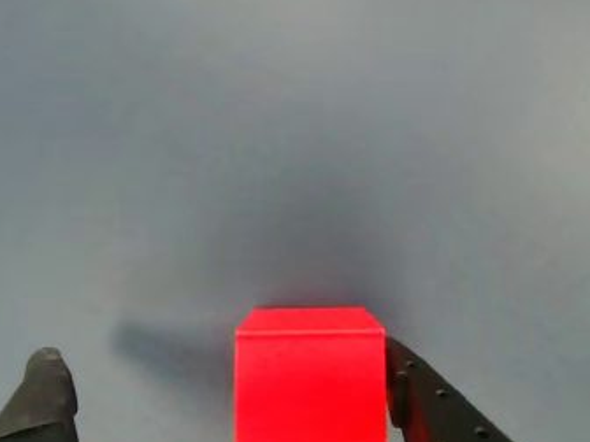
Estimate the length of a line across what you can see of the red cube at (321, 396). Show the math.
True size ≈ 3.6 cm
Endpoints: (236, 399), (385, 395)
Apparent size = √((385 - 236)² + (399 - 395)²) = 149 px
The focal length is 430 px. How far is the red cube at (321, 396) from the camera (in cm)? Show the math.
Depth = focal length × true size / apparent size = 430 × 3.6 / 149 = 10.4 cm
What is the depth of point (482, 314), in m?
0.142
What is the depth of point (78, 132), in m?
0.136
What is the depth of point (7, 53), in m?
0.133
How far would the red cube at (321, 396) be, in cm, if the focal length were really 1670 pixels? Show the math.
Depth = focal length × true size / apparent size = 1670 × 3.6 / 149 = 40.3 cm
